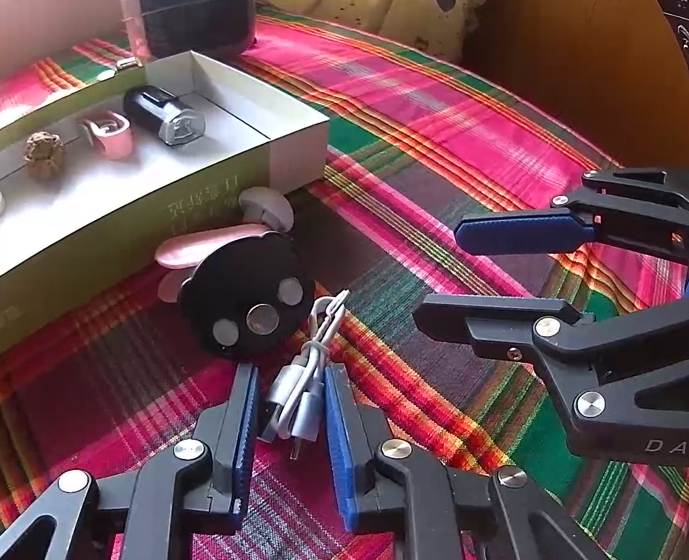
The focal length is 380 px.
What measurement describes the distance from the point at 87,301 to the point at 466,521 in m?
0.15

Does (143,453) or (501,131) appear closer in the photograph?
(143,453)

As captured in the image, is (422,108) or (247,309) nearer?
(247,309)

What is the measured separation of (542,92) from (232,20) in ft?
2.78

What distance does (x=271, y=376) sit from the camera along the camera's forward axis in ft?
0.43

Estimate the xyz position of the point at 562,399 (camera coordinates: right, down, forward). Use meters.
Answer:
(0.055, 0.029, 0.081)

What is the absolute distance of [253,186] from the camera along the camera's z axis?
163 millimetres

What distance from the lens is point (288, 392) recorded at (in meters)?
0.11

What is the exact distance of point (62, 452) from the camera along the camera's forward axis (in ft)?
0.31

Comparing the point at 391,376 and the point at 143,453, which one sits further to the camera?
the point at 391,376

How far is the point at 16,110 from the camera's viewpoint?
0.23m

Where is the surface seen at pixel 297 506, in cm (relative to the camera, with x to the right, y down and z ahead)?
(-1.2, 7.0, 10.3)

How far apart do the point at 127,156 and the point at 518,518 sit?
24.3 cm

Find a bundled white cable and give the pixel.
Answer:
(304,390)

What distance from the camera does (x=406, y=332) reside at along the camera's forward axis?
14.9 cm

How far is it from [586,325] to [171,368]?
0.439 ft

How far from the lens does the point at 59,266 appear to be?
0.11 meters

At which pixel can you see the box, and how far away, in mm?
(190, 211), 144 mm

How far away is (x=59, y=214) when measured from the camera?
15.8 centimetres
